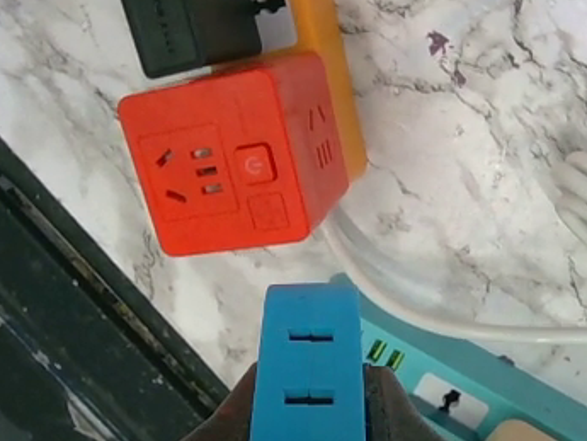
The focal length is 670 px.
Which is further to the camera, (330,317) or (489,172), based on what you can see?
(489,172)

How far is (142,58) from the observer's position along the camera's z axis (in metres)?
0.244

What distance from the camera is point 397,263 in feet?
1.047

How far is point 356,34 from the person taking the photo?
0.294m

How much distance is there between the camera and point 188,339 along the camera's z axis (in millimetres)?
380

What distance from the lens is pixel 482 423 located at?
0.294m

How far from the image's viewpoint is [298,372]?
0.343 feet

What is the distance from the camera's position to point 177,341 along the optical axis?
0.390 metres

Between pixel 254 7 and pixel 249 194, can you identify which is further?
pixel 254 7

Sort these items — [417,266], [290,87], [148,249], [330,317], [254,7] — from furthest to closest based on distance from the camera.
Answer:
[148,249]
[417,266]
[254,7]
[290,87]
[330,317]

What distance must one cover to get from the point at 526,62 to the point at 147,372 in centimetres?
27.1

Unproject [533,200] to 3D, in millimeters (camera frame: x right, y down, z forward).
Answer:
(105, -9, 287)

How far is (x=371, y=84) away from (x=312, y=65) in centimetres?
4.8

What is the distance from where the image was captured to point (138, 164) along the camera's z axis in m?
0.243

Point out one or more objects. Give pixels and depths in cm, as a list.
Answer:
- teal power strip (489, 395): 28.9 cm
- blue plug block (310, 438): 9.3 cm

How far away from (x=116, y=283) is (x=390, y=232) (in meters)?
0.168

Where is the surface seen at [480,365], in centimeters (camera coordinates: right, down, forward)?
(8.8, 6.8, 30.2)

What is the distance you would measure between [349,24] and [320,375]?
219 millimetres
